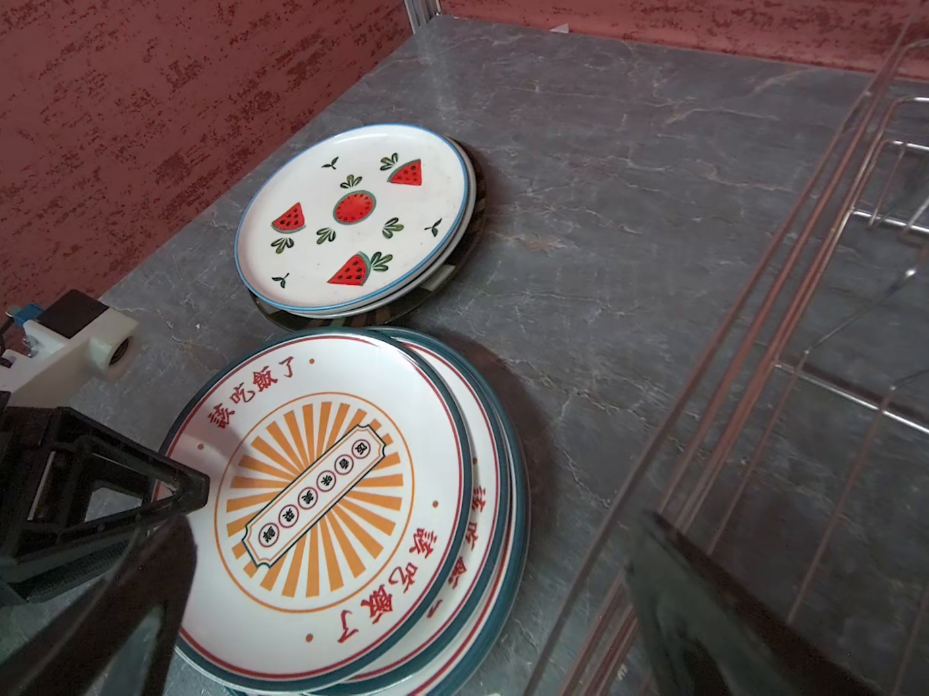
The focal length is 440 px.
### Which way should the gripper drift, right or left, to steer clear of the dish rack near (840, 458)?
left

### To keep a napkin apart from the dish rack near (840, 458), which side of the photo, right or left, should it be placed on?
left

